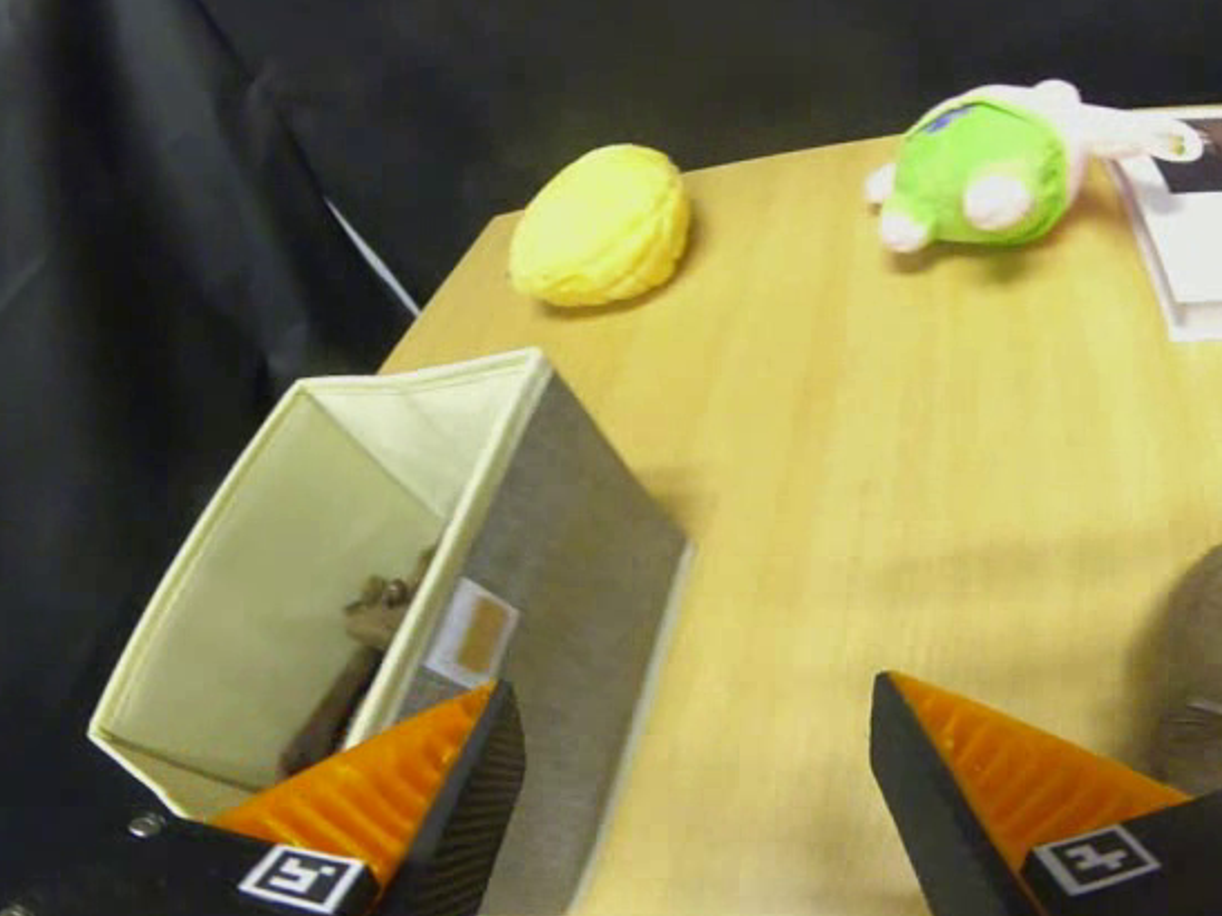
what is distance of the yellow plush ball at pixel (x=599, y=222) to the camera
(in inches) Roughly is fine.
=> approximately 22in
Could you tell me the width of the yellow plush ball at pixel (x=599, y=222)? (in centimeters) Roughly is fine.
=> approximately 15cm
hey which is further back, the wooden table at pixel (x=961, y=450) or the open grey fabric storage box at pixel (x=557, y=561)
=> the wooden table
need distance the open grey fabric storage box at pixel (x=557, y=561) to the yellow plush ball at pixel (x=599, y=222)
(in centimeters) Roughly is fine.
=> approximately 36cm
